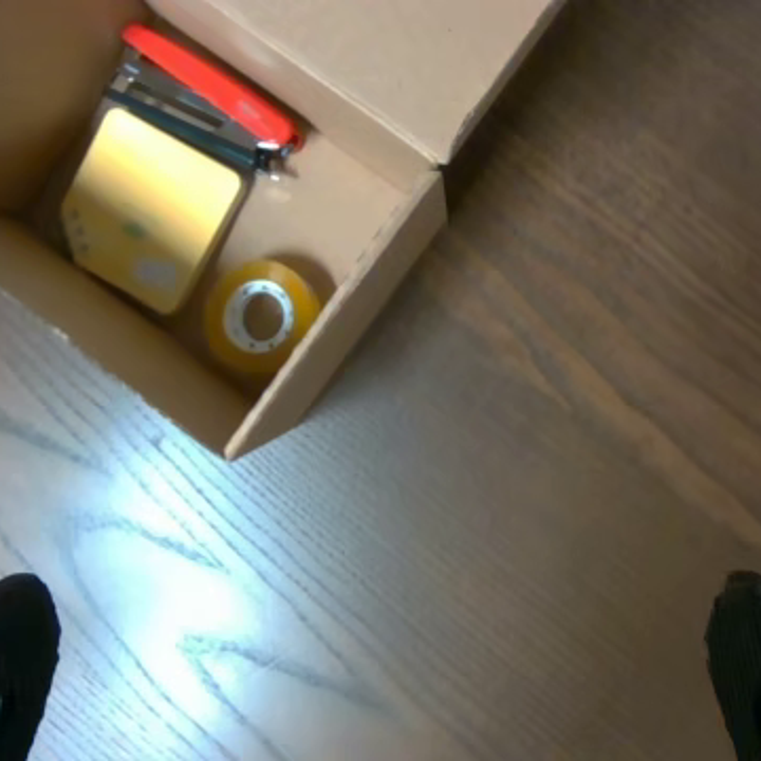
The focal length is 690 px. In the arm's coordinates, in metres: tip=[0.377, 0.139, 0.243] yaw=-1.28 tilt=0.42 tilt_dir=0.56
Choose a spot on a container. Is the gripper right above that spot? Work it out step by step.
Container: at (337, 318)
Where the gripper would land: (434, 437)
Offset right in the image ≈ -0.033 m
Offset up in the image ≈ 0.053 m
Image right, in the arm's axes = (cos(yaw), sin(yaw)) = (cos(-1.28), sin(-1.28)) = (0.287, -0.958)
Image up, in the arm's axes = (-sin(yaw), cos(yaw)) = (0.958, 0.287)
Move = offset right × image right + offset up × image up = -0.033 × (0.287, -0.958) + 0.053 × (0.958, 0.287) = (0.041, 0.047) m
Goal = tip + move = (0.377, 0.139) + (0.041, 0.047) = (0.418, 0.186) m
Distance to move = √(0.041² + 0.047²) = 0.062 m
Lined up (within 0.02 m)? 0.062 ≥ 0.02, so no
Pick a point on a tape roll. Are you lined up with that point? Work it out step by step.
Tape roll: at (261, 316)
Where the gripper would land: (434, 437)
Offset right in the image ≈ -0.087 m
Offset up in the image ≈ 0.059 m
Image right, in the arm's axes = (cos(yaw), sin(yaw)) = (cos(-1.28), sin(-1.28)) = (0.287, -0.958)
Image up, in the arm's axes = (-sin(yaw), cos(yaw)) = (0.958, 0.287)
Move = offset right × image right + offset up × image up = -0.087 × (0.287, -0.958) + 0.059 × (0.958, 0.287) = (0.032, 0.100) m
Goal = tip + move = (0.377, 0.139) + (0.032, 0.100) = (0.409, 0.239) m
Distance to move = √(0.032² + 0.100²) = 0.105 m
Lined up (within 0.02 m)? 0.105 ≥ 0.02, so no
